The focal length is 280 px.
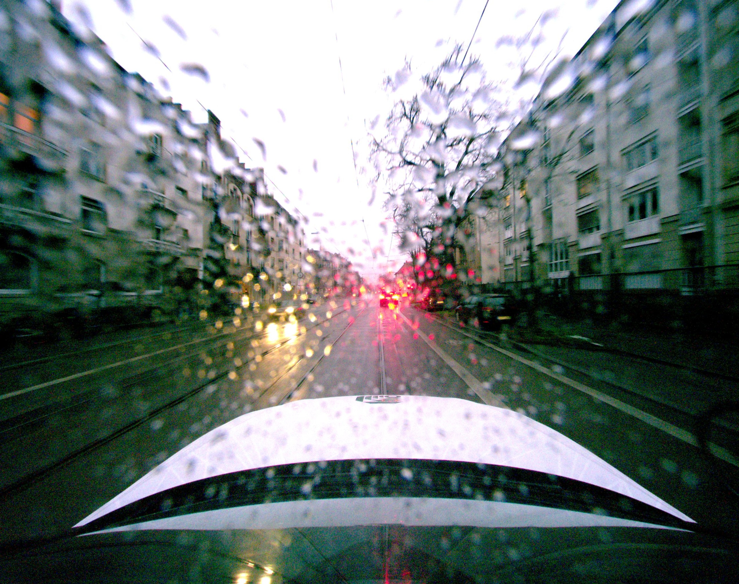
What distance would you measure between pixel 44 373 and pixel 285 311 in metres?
11.2

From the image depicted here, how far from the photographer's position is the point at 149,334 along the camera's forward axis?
430 inches

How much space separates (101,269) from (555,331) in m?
24.6

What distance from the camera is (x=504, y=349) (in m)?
7.65

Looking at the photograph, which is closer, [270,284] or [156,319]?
[156,319]

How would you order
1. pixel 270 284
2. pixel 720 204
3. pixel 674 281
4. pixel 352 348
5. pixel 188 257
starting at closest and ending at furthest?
pixel 352 348 < pixel 674 281 < pixel 720 204 < pixel 188 257 < pixel 270 284

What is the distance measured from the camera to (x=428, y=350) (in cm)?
723

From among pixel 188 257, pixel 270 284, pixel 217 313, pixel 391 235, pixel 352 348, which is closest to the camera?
pixel 352 348

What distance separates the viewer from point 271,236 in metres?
44.7

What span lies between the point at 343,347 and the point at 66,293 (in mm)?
17469

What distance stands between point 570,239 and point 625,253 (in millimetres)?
4880

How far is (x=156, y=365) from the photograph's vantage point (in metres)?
6.22

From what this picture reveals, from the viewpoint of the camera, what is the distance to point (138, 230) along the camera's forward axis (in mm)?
19360

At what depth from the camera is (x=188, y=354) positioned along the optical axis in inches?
292

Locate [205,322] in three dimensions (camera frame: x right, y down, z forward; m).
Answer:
(-9.63, 1.79, 15.71)

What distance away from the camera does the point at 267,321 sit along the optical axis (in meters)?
16.5

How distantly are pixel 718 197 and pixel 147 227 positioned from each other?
35263mm

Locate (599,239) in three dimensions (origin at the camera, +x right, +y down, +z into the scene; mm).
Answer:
(15321, -3389, 18861)

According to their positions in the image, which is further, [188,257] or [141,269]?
[188,257]

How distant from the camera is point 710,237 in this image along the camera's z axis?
1240 cm

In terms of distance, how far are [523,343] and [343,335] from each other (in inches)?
224

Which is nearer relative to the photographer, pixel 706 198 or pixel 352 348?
pixel 352 348

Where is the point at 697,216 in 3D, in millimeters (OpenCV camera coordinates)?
(15054, -3412, 12887)
